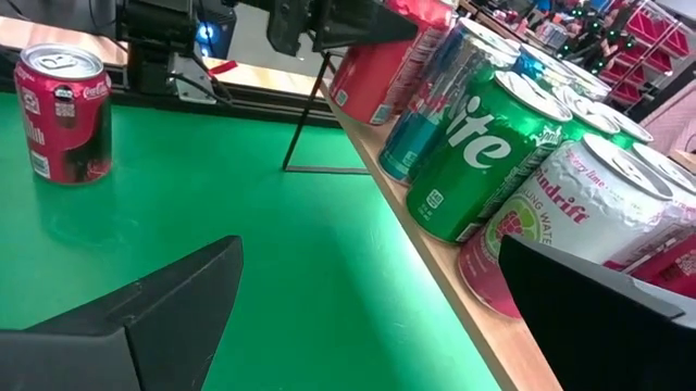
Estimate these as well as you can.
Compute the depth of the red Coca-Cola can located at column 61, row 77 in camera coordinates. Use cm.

Around 27.7 cm.

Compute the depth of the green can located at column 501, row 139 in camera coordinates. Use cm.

Around 21.4 cm.

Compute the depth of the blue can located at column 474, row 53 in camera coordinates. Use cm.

Around 25.0 cm.

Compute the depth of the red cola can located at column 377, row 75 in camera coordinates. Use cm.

Around 29.3 cm.

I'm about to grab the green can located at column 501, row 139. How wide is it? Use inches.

2.4 in or so.

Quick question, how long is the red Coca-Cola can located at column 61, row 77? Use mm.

My estimate is 125 mm.

